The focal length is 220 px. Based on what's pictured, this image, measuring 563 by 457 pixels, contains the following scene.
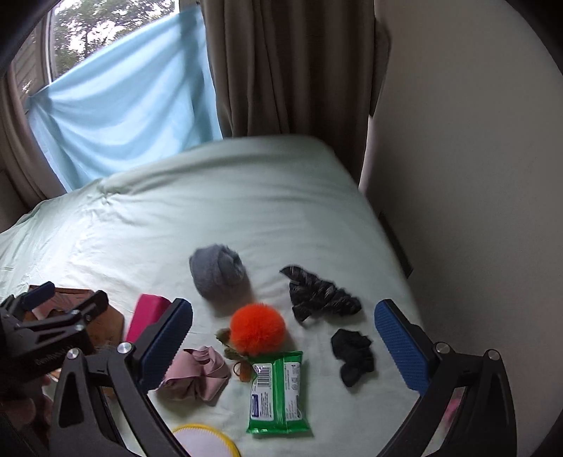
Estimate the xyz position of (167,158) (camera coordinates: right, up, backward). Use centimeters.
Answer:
(-36.2, 26.1, -58.6)

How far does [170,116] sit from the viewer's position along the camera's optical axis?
0.743 meters

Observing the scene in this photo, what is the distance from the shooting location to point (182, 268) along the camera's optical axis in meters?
0.380

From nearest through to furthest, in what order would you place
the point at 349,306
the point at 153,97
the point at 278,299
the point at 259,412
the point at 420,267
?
1. the point at 259,412
2. the point at 349,306
3. the point at 278,299
4. the point at 420,267
5. the point at 153,97

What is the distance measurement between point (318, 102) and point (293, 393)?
0.806 metres

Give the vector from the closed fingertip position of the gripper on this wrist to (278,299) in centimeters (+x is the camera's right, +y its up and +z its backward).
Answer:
(-0.6, -5.5, -20.0)

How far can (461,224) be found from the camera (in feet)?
1.100

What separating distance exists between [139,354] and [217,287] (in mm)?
237

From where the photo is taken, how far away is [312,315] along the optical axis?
1.011 ft

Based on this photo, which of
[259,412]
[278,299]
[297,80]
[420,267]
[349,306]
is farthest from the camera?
[297,80]

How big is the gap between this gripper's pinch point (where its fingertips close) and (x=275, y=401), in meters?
0.172

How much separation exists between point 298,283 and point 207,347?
165mm

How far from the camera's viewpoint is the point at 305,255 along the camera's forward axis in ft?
1.251

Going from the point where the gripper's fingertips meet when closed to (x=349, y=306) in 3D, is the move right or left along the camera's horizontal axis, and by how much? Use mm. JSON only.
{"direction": "right", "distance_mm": 94}

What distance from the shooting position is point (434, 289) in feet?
1.435

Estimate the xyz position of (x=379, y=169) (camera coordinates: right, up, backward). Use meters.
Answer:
(0.334, 0.243, -0.657)

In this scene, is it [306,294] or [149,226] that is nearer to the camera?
[306,294]

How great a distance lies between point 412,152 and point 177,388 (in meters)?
0.691

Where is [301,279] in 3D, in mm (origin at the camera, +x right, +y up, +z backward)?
(30, -56, -310)

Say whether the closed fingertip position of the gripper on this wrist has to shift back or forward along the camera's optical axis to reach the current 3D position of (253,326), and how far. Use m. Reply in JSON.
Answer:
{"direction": "forward", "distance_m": 0.116}

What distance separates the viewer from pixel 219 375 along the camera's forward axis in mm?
246

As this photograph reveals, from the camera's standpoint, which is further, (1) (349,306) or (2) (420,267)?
(2) (420,267)

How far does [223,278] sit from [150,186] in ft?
1.526

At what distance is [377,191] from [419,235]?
0.258 m

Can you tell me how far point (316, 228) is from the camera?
0.420 metres

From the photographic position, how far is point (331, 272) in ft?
1.160

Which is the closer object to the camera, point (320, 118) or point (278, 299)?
point (278, 299)
